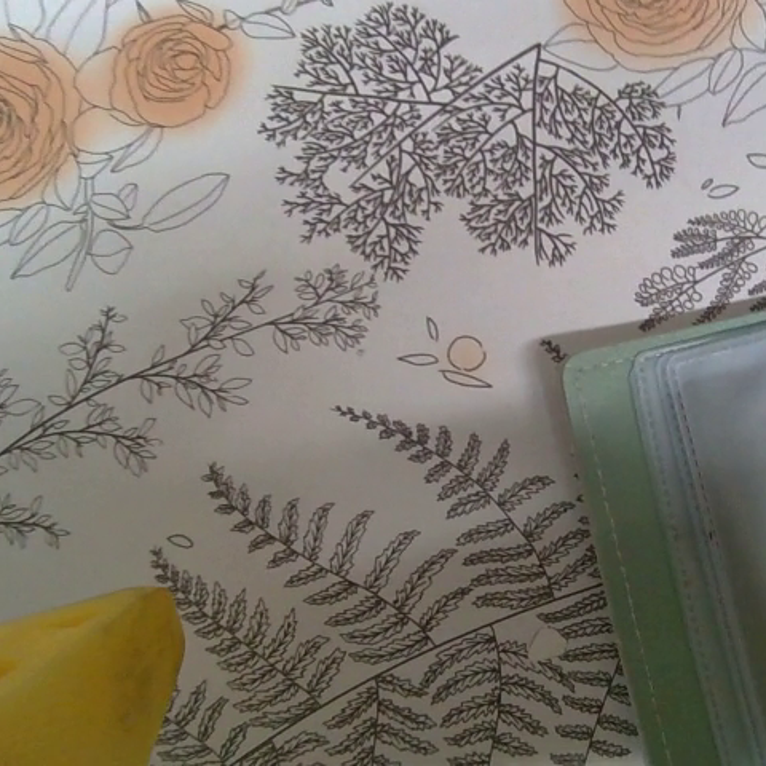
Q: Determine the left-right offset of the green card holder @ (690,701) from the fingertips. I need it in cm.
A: right by 3.6 centimeters
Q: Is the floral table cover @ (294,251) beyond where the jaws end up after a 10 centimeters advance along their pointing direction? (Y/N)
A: N
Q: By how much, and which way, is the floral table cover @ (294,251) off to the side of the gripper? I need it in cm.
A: left by 3.9 centimeters
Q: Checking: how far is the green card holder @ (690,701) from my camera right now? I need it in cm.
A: 10.9 centimeters
